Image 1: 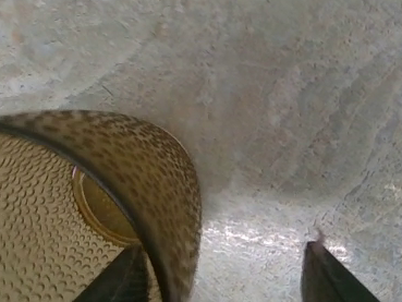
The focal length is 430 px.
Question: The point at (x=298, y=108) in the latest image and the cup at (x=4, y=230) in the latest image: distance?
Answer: About 9.7 cm.

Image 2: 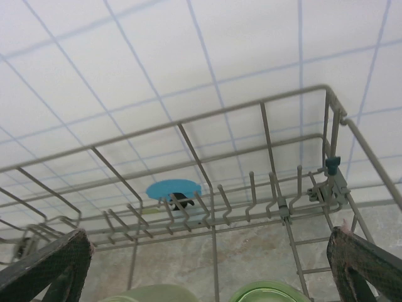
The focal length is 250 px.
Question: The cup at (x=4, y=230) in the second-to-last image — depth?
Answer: About 12.2 cm.

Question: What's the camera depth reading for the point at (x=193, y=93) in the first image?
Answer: About 15.1 cm.

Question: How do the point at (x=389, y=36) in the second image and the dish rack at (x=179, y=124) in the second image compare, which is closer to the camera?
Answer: The point at (x=389, y=36) in the second image.

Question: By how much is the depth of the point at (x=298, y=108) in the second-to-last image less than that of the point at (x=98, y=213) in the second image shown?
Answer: 27.3 cm.

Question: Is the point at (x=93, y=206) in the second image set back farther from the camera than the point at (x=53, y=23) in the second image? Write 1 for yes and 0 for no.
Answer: 1

